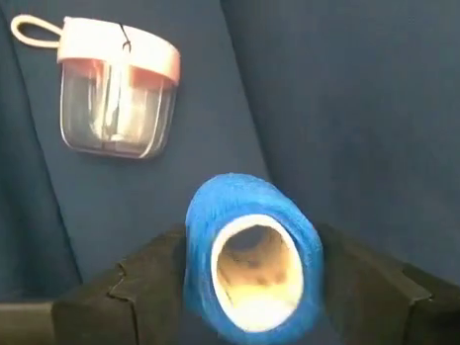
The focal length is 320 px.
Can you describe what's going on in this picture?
A dark gripper at the bottom of the view is at a blue roll with a pale, hollow core. A small clear container with a pink lid and a loop lies nearby, and dark blue fabric fills the background.

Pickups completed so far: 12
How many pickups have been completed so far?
12 pickups

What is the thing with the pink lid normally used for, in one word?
Storage

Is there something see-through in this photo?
Yes, the small container has a clear body.

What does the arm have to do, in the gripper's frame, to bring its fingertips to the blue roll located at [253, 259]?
Right 2 millimetres, then down 10 millimetres, then forward 0 millimetres

